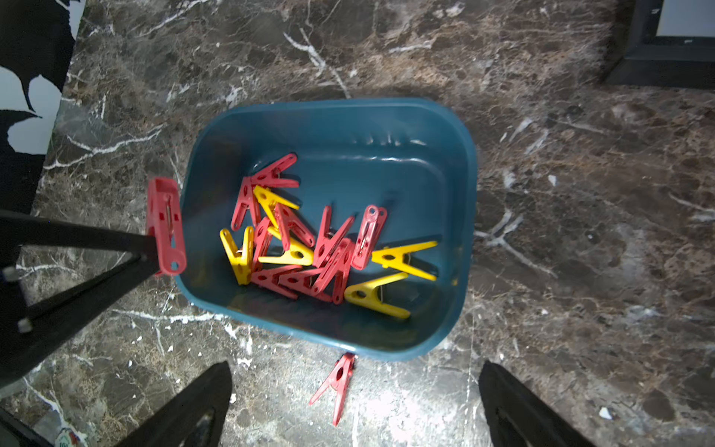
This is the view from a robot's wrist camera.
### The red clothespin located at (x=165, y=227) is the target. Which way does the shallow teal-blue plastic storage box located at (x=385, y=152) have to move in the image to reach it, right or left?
left

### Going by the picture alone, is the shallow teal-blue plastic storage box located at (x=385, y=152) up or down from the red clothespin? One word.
up

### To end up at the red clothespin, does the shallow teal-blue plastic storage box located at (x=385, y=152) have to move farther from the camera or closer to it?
closer

